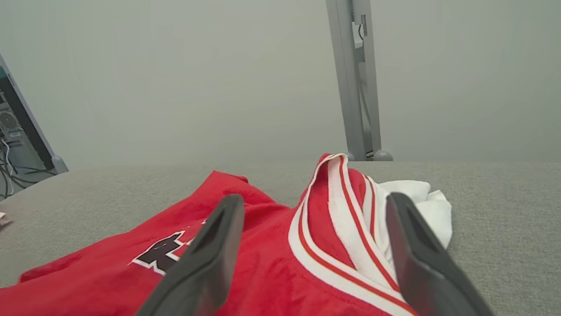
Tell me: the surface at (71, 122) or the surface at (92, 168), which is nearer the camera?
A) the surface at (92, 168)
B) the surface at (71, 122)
A) the surface at (92, 168)
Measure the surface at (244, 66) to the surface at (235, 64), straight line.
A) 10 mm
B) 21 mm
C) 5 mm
B) 21 mm
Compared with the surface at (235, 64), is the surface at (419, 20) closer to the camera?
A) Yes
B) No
A) Yes
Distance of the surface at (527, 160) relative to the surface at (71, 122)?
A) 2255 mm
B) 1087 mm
B) 1087 mm
